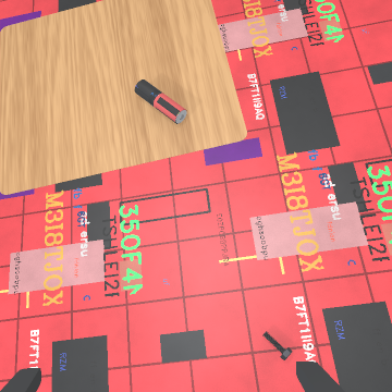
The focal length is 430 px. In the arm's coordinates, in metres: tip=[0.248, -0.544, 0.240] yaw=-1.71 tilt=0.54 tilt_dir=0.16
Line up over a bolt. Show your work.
Bolt: pixel (278, 346)
Going straight down, the gripper lands at: (224, 374)
Gap right in the picture ~ 0.047 m
Gap up in the picture ~ 0.021 m
Picture right, in the arm's axes = (cos(yaw), sin(yaw)) = (cos(-1.71), sin(-1.71)) = (-0.139, -0.990)
Picture up, in the arm's axes = (-sin(yaw), cos(yaw)) = (0.990, -0.139)
Move = gap right * picture right + gap up * picture up = 0.047 * (-0.139, -0.990) + 0.021 * (0.990, -0.139) = (0.014, -0.049) m
Goal = tip + move = (0.248, -0.544) + (0.014, -0.049) = (0.262, -0.593) m
Length of the move = sqrt(0.014**2 + (-0.049)**2) = 0.051 m
Lined up before the move (within 0.02 m)? 0.051 >= 0.02, so no
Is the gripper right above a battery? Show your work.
Battery: pixel (160, 101)
Going straight down, the gripper lands at: (224, 374)
Gap right in the picture ~ -0.049 m
Gap up in the picture ~ 0.273 m
Picture right, in the arm's axes = (cos(yaw), sin(yaw)) = (cos(-1.71), sin(-1.71)) = (-0.139, -0.990)
Picture up, in the arm's axes = (-sin(yaw), cos(yaw)) = (0.990, -0.139)
Move = gap right * picture right + gap up * picture up = -0.049 * (-0.139, -0.990) + 0.273 * (0.990, -0.139) = (0.277, 0.011) m
Goal = tip + move = (0.248, -0.544) + (0.277, 0.011) = (0.525, -0.533) m
Length of the move = sqrt(0.277**2 + 0.011**2) = 0.277 m
Lined up (within 0.02 m)? 0.277 >= 0.02, so no
